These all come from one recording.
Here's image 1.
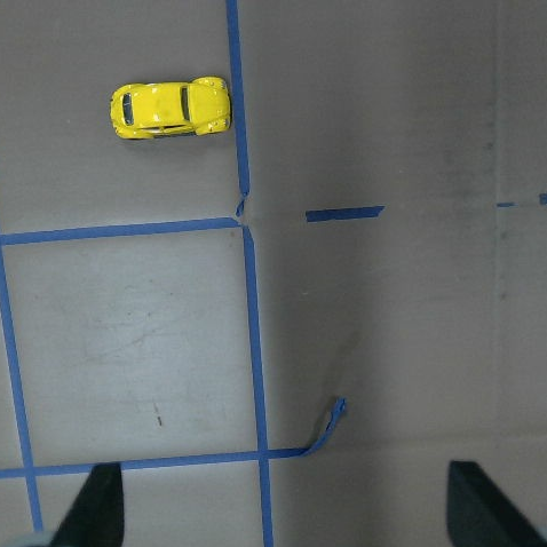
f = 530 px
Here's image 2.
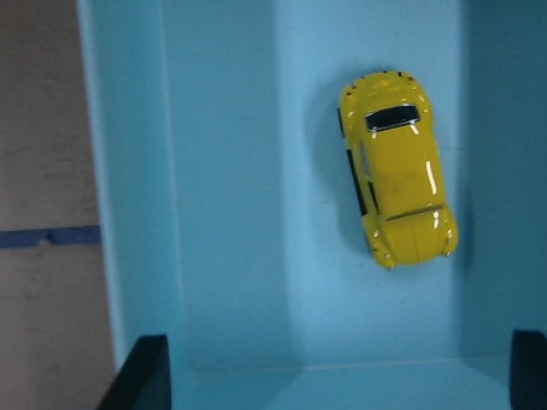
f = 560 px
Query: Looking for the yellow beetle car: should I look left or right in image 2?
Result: right
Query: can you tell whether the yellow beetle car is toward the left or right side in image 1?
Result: left
